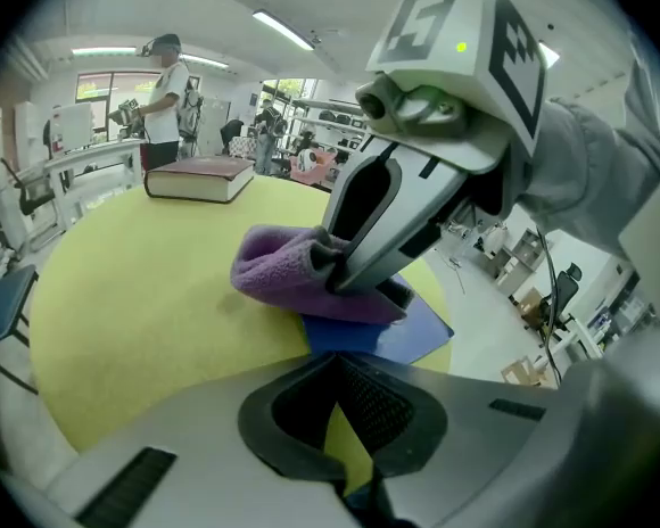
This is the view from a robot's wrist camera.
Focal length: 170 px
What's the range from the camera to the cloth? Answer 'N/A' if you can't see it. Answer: 10.7 cm.
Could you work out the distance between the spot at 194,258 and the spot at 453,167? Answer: 22.2 cm.
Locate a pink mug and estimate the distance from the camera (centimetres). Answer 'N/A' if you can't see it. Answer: N/A
